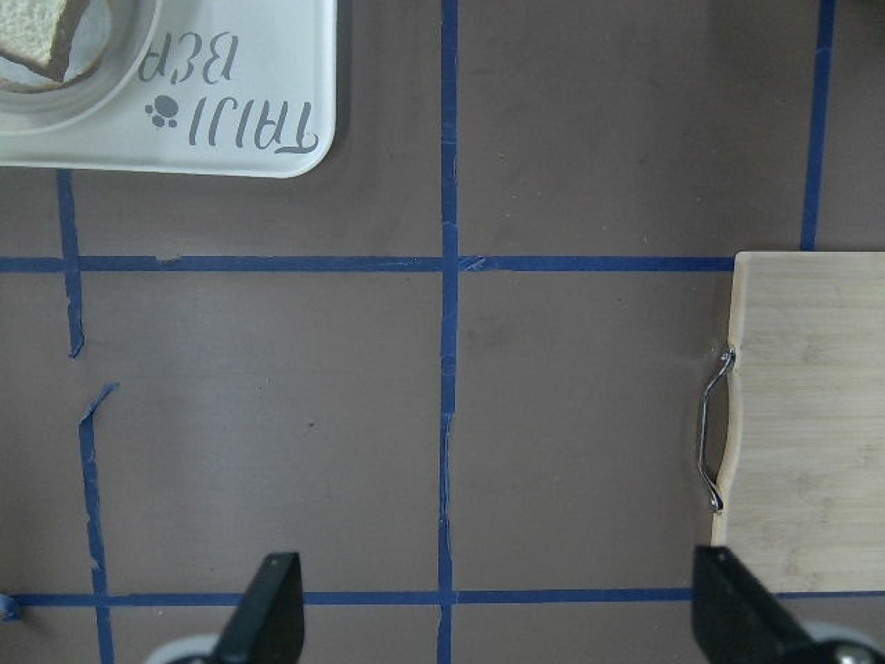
Q: Alignment to the tray at <228, 96>, two components please: lateral and vertical.
Options: left: 14.8cm and down: 18.2cm | right: 14.8cm and up: 18.2cm | right: 14.8cm and down: 18.2cm | left: 14.8cm and up: 18.2cm
A: left: 14.8cm and up: 18.2cm
Q: Still short of the tray at <228, 96> after the jaws advance 50cm straight ahead?
Options: Yes | No
A: No
